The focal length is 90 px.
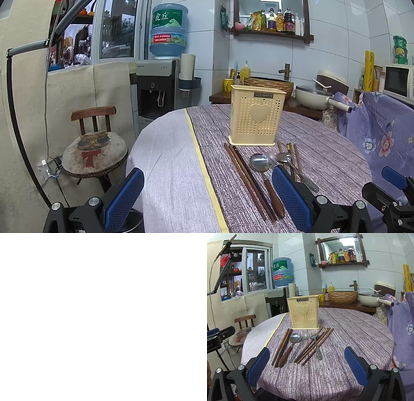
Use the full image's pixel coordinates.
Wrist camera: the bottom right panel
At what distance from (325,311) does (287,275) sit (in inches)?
27.19

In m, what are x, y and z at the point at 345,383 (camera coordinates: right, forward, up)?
(0.077, 0.148, -0.139)

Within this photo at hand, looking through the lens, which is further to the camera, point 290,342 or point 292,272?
point 292,272

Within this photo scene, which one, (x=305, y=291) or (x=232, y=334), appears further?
(x=305, y=291)

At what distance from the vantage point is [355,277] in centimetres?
112.4

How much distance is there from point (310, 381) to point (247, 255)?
1.442 metres

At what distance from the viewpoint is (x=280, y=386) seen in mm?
152

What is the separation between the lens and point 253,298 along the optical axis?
989 millimetres

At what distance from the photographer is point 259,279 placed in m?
1.095

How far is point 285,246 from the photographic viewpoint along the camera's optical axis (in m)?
1.092

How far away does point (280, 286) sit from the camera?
1094 millimetres

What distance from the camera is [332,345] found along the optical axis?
297mm

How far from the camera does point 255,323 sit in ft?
3.394

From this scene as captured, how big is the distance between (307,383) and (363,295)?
0.895 m

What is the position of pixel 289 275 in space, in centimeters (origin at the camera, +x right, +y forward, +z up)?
(-26.4, 106.2, 51.9)

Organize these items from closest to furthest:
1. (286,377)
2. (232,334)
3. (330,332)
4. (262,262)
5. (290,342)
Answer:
1. (232,334)
2. (286,377)
3. (290,342)
4. (330,332)
5. (262,262)

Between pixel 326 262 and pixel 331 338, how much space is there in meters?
1.253
